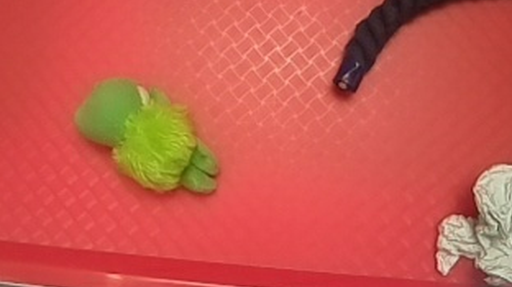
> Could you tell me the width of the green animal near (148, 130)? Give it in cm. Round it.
4 cm
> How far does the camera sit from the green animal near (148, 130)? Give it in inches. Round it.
10 in
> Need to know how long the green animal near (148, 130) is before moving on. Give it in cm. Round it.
8 cm
